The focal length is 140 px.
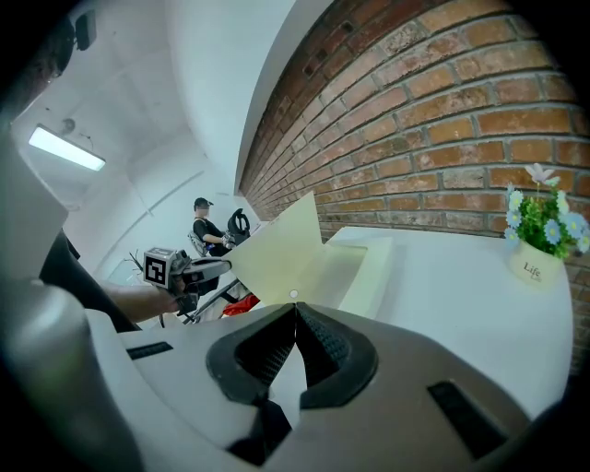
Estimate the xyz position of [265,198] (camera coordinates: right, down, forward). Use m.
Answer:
(-0.357, -0.421, 1.527)

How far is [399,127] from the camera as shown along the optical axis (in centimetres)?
25.8

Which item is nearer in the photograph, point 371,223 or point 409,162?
point 409,162

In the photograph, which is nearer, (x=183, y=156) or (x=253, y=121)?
(x=253, y=121)

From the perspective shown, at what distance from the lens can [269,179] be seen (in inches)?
43.36

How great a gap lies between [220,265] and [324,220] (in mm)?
674

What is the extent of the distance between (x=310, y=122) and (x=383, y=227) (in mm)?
511

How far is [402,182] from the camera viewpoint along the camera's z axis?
0.351 metres

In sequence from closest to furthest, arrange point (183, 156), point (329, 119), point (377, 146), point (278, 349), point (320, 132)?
point (278, 349)
point (377, 146)
point (329, 119)
point (320, 132)
point (183, 156)

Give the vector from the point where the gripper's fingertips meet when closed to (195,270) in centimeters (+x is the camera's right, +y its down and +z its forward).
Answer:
(-20.4, 1.9, 14.5)

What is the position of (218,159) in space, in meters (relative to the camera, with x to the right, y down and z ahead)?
(-0.995, -0.975, 1.506)

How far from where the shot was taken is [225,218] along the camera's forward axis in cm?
239.4

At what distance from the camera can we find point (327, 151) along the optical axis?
0.501 metres

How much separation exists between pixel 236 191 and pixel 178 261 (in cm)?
216.5

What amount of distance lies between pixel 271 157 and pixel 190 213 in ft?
7.117

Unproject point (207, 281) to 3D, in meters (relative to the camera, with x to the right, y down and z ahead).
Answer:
(-0.211, 0.109, 0.292)

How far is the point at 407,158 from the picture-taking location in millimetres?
293

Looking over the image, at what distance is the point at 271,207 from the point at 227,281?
1889mm

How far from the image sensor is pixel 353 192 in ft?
1.755

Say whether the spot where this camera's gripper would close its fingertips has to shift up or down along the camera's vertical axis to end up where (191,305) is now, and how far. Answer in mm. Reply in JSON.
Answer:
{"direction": "down", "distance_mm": 107}

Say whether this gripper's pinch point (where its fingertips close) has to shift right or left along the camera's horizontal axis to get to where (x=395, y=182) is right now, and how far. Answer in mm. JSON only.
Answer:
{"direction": "right", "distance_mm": 314}

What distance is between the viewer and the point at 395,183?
14.57 inches

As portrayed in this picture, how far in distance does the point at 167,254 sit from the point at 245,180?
1.687m

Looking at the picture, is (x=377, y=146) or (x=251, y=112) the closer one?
(x=377, y=146)

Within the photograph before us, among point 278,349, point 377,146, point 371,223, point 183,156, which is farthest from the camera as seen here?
point 183,156

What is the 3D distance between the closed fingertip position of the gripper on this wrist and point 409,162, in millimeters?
450

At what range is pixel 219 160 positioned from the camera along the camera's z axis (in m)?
1.483
